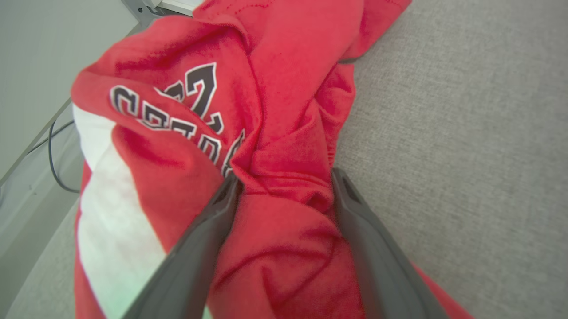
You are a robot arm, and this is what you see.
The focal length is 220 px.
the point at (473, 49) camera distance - 11.5 centimeters
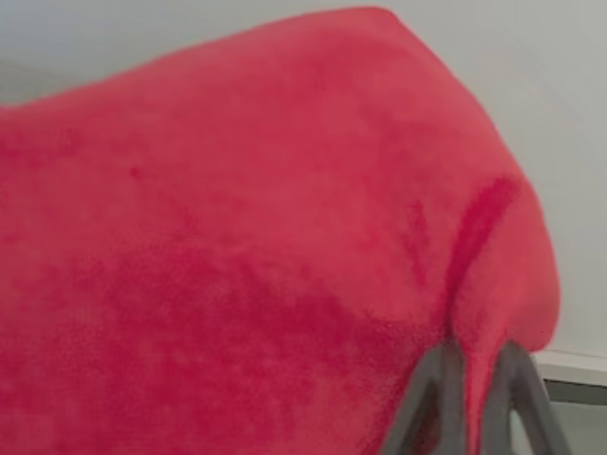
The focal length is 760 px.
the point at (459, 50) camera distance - 38.1 centimeters
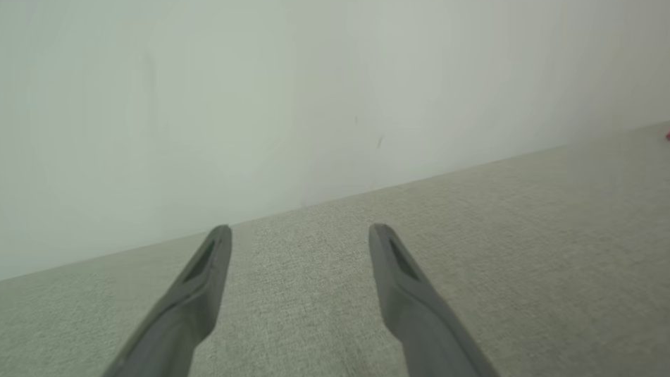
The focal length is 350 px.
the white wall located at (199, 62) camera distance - 38.6 centimeters
